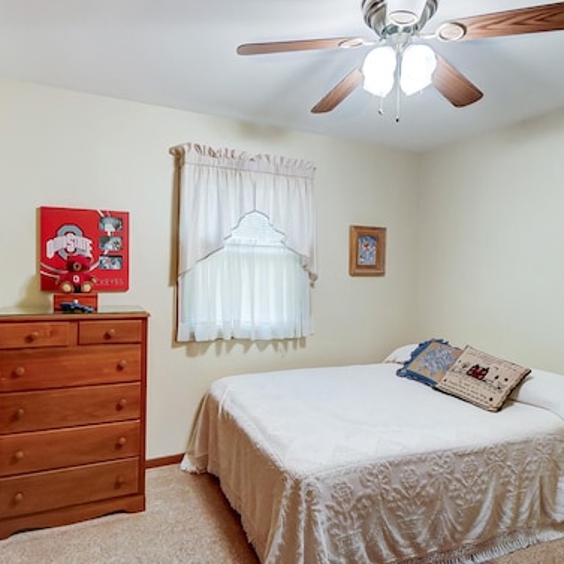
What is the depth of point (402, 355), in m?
3.219
